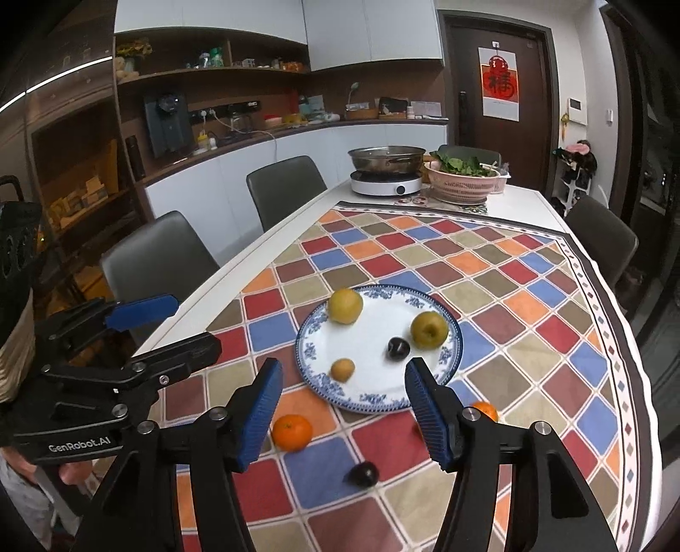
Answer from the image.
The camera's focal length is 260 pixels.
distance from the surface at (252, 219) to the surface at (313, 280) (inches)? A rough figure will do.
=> approx. 37 in
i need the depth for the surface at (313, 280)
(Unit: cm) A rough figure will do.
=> approx. 47 cm
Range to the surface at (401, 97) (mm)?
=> approx. 1630 mm
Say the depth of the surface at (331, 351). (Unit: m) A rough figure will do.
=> approx. 0.33 m
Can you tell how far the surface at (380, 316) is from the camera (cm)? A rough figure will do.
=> approx. 37 cm
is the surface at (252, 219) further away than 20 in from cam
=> yes
